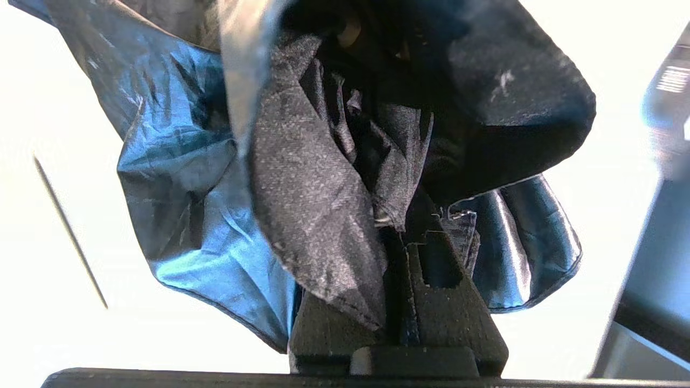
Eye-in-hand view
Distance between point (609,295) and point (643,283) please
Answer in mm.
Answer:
roughly 74mm
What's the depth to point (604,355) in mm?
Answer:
roughly 485mm
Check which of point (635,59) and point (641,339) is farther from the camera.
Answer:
point (641,339)
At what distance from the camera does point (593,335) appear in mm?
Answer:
roughly 425mm
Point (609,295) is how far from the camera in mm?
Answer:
roughly 396mm
